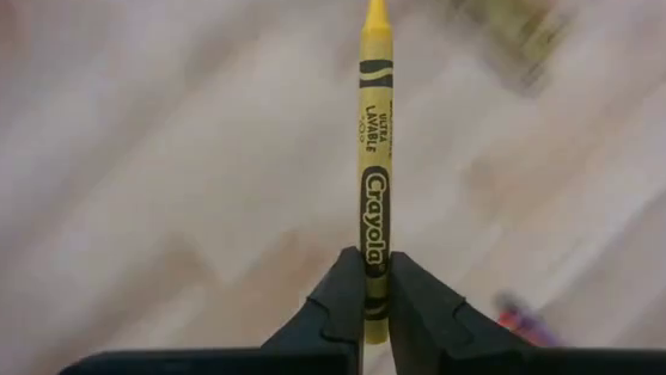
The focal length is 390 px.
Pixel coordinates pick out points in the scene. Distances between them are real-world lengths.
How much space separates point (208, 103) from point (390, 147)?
0.153 m

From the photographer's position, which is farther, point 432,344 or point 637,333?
point 637,333

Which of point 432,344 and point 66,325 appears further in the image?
point 66,325

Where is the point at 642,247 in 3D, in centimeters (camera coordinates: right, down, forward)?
(18.2, 3.5, 22.0)

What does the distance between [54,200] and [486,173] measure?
0.797 ft

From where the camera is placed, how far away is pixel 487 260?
0.218 metres

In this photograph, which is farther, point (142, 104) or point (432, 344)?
point (142, 104)

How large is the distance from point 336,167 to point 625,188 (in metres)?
0.170

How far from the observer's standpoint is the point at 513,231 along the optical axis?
0.219 meters

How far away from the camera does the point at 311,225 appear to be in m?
0.217

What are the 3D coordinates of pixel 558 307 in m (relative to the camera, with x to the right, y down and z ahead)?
(0.130, 0.069, 0.217)

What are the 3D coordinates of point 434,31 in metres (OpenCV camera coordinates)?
(0.059, -0.090, 0.225)

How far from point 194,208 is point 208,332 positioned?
7.0 centimetres

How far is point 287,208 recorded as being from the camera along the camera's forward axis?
8.56 inches

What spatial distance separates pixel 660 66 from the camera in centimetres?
22.7

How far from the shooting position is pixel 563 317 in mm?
216

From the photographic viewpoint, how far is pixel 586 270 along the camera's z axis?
218 mm

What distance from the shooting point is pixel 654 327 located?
21.7 centimetres

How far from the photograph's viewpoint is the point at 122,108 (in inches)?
8.62

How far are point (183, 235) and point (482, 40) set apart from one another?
0.670 ft

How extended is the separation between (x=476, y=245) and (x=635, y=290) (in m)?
0.099
